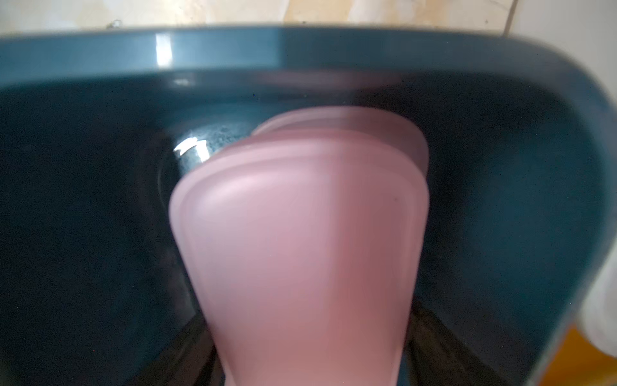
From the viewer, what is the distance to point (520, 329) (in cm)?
7.5

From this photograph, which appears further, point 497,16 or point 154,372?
point 497,16

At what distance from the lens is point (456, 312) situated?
102 mm

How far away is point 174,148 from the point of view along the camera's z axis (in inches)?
3.54

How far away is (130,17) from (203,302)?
9.9 cm

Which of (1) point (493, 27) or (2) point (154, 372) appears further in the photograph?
(1) point (493, 27)

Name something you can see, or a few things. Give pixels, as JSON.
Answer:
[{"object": "pink pencil case", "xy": [300, 234]}]

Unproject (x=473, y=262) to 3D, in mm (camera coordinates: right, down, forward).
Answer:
(68, 28, 91)

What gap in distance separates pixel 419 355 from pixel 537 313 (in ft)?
0.134

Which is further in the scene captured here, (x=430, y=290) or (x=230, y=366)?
(x=430, y=290)

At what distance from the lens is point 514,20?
92mm

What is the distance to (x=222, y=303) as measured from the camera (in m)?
0.067

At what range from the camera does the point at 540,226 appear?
0.065m

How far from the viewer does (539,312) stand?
69 millimetres

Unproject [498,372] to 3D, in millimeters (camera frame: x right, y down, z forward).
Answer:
(73, 66, 84)

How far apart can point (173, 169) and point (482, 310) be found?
0.141 m

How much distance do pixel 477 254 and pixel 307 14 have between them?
0.371 ft

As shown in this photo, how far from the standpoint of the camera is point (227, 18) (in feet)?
0.273
